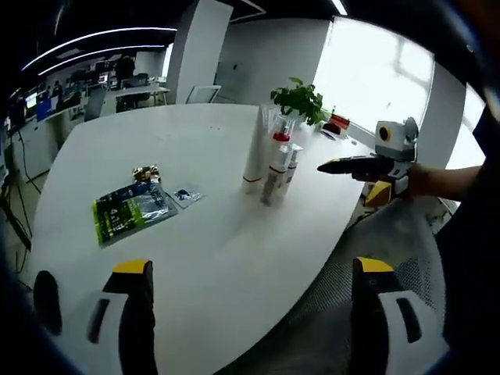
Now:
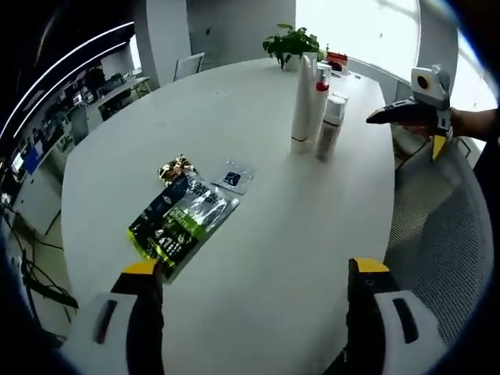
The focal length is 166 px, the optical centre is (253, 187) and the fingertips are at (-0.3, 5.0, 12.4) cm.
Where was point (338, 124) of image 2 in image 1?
[283, 172]
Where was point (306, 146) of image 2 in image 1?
[256, 188]
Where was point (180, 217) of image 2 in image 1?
[132, 207]
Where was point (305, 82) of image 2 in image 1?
[259, 129]
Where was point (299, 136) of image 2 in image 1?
[249, 177]
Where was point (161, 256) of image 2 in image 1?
[107, 227]
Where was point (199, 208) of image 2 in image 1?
[148, 206]
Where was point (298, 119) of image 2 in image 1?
[250, 161]
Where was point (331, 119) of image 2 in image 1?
[276, 165]
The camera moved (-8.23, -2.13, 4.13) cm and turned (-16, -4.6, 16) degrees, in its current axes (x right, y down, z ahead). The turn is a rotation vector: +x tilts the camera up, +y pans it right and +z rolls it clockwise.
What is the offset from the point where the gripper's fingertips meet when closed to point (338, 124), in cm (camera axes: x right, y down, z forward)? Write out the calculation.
Match in image 1: (283, 172)
Lens distortion: too large to triangulate
Depth by eye ≈ 22.7 cm
Right of the camera ≈ 13.7 cm
Down from the camera ≈ -10.0 cm
From the fingertips = (right, down, depth) − fingertips = (13.7, -10.0, 22.7) − (-0.3, 5.0, 12.4) = (14.0, -15.0, 10.3) cm
Between the fingers? no
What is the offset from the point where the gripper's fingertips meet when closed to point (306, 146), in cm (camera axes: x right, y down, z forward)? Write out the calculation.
Match in image 1: (256, 188)
Lens distortion: too large to triangulate
Depth by eye ≈ 30.1 cm
Right of the camera ≈ 10.2 cm
Down from the camera ≈ -7.8 cm
From the fingertips = (right, down, depth) − fingertips = (10.2, -7.8, 30.1) − (-0.3, 5.0, 12.4) = (10.5, -12.8, 17.7) cm
Between the fingers? no
